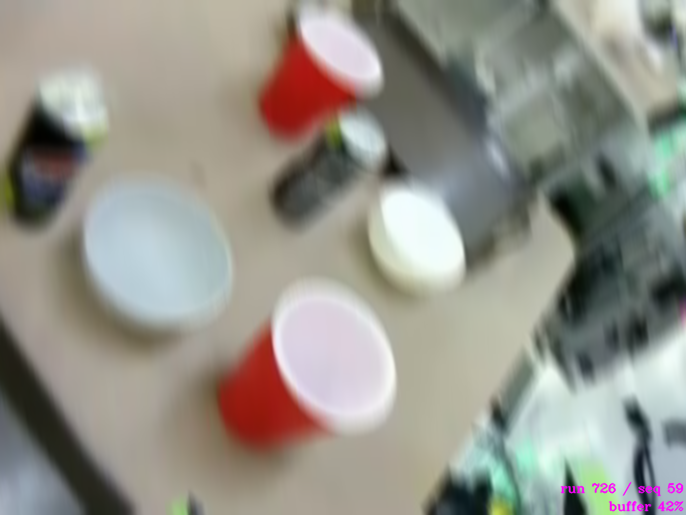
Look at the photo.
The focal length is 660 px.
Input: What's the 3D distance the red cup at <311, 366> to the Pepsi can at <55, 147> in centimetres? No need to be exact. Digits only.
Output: 23
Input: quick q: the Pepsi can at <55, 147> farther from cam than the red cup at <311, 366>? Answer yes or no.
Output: No.
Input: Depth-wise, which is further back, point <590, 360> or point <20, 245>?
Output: point <590, 360>
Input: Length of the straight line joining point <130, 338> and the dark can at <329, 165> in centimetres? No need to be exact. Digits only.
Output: 22
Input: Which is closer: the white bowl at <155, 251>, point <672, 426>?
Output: white bowl at <155, 251>
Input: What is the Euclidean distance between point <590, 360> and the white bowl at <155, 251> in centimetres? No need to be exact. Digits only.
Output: 274
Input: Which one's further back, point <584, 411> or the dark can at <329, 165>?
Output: point <584, 411>
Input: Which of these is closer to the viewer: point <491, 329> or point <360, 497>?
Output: point <360, 497>
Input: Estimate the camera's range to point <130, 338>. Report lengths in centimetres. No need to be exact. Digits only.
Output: 45
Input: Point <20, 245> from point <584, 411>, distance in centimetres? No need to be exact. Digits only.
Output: 76
